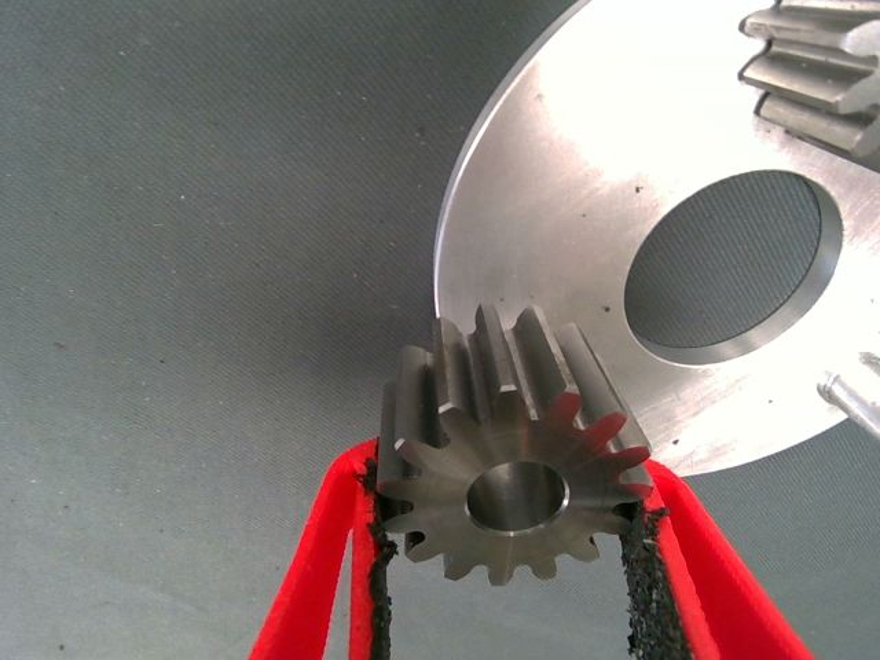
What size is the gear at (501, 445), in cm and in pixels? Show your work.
Real size ≈ 3.9 cm
Edge pixels: (380, 445), (646, 445)
Apparent size = 646 - 380 = 266 px
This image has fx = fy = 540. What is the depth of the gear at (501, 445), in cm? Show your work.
Depth = focal length · real size / apparent size = 540 · 3.9 / 266 = 7.9 cm
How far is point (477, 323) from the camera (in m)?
0.091
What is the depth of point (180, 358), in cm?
13.1
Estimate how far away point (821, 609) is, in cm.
22.4
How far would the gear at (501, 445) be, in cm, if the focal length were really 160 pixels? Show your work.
Depth = focal length · real size / apparent size = 160 · 3.9 / 266 = 2.3 cm
